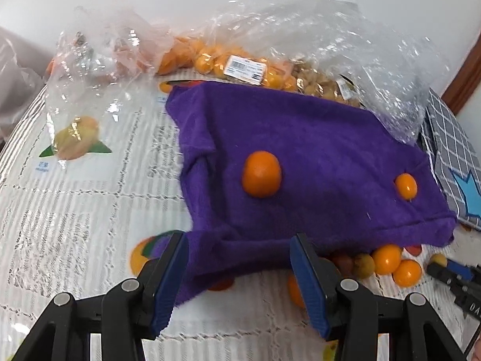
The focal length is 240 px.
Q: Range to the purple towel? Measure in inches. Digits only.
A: 11.4
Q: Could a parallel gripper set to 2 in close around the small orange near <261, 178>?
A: yes
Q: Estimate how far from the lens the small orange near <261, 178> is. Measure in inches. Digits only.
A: 8.1
